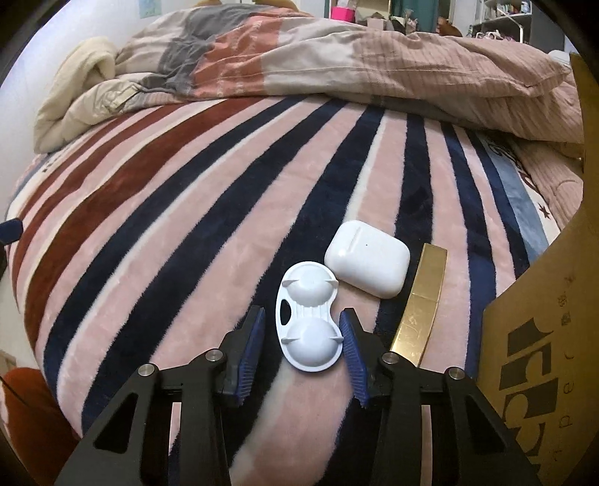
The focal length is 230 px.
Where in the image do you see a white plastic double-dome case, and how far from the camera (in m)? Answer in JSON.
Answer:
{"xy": [307, 323], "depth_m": 0.110}

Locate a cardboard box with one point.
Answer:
(539, 336)

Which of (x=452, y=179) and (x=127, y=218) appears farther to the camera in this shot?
(x=452, y=179)

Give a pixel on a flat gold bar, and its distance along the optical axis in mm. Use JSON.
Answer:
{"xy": [421, 302], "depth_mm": 114}

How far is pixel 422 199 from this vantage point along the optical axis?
0.182 meters

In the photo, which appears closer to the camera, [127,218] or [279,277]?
[279,277]

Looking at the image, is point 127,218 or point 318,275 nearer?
point 318,275

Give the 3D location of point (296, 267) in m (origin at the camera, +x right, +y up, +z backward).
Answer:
(-0.001, -0.007, -0.127)

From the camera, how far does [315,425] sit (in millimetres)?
89

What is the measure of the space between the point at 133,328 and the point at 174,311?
0.032m

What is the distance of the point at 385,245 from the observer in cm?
13.5

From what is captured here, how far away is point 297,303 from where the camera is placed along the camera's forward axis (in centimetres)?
11.9

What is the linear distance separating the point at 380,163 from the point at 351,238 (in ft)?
0.401

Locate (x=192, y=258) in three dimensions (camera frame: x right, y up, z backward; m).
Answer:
(-0.070, -0.002, -0.142)

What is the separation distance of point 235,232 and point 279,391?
10.5 cm

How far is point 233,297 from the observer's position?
12.7cm

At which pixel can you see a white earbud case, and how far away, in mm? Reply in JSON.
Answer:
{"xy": [368, 258], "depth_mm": 129}

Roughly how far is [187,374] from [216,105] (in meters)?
0.408

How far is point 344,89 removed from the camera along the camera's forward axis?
11.77 inches

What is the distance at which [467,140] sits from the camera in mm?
294

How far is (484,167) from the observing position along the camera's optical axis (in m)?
0.240
